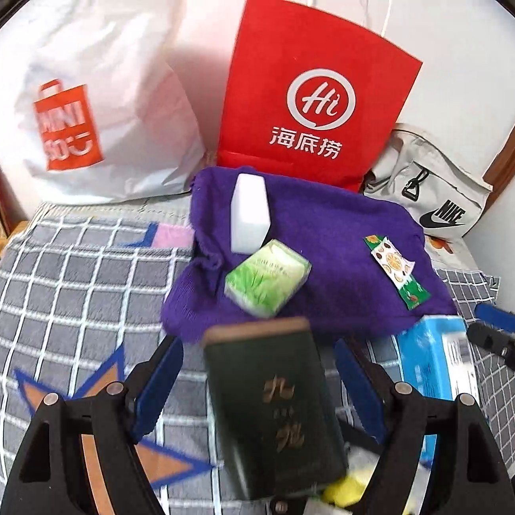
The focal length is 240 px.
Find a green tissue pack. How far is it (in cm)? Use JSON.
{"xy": [262, 285], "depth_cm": 21.9}
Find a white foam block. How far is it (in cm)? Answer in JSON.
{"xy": [248, 208], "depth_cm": 23.3}
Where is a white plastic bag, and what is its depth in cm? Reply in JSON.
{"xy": [107, 122], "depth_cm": 15.5}
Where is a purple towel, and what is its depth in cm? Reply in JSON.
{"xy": [347, 294], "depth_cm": 27.1}
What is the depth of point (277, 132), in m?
0.272
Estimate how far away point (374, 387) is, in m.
0.073
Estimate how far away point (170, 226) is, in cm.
26.9
